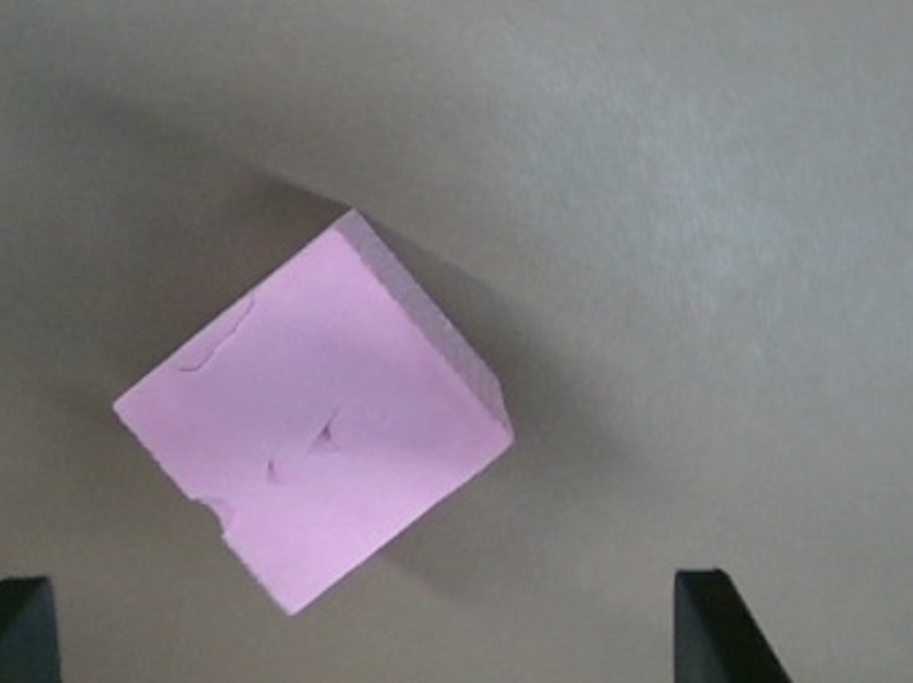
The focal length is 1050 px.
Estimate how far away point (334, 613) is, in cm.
28.4
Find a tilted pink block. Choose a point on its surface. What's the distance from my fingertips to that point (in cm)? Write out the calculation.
Where the fingertips would meet: pixel (368, 586), depth: about 16.4 cm
Tilted pink block: pixel (315, 410), depth: about 21.5 cm
Ahead = object depth - fingertip depth = 21.5 - 16.4 = 5.1 cm
Right of the fingertips: about -1.4 cm
Down from the fingertips: about -1.8 cm
Straight-line distance = sqrt(ahead^2 + right^2 + down^2) = sqrt(5.1^2 + (-1.4)^2 + (-1.8)^2) = 5.6 cm
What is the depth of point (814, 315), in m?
0.273
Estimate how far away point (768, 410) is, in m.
0.276
